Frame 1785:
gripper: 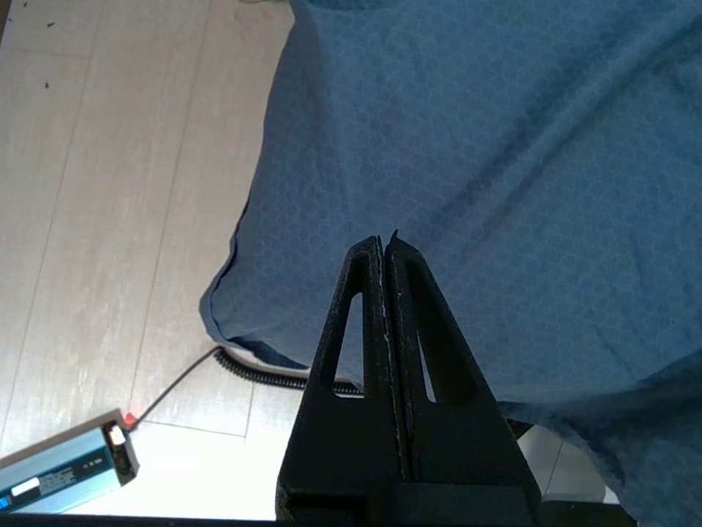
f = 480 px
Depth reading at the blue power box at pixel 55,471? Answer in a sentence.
It's roughly 85.4 centimeters from the lens.
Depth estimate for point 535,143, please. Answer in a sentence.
It's about 24.0 centimeters away.
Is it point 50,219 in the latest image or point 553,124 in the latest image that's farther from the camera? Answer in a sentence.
I'd go with point 50,219 in the latest image.
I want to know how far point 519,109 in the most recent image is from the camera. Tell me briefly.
Roughly 24.4 centimeters.
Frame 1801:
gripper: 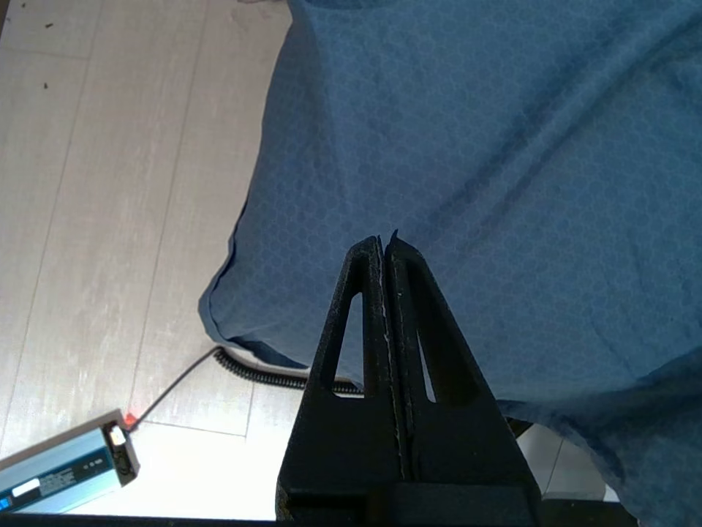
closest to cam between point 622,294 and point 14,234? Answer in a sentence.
Point 622,294 is closer.
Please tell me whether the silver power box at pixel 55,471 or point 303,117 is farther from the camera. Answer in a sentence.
The silver power box at pixel 55,471, it's more distant.
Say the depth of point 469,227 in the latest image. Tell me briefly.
Around 25.4 centimeters.
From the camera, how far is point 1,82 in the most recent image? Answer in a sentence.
That's 97.9 centimeters.
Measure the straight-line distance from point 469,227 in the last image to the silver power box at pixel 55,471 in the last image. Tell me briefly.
Somewhere around 94.3 centimeters.
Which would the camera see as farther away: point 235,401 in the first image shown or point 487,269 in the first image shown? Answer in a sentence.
I think point 235,401 in the first image shown.
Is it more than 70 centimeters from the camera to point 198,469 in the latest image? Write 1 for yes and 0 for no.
1
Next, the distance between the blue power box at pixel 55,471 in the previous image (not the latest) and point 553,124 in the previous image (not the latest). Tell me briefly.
Around 99.8 centimeters.
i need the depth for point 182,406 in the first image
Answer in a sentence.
Point 182,406 in the first image sits about 91.1 centimeters away.
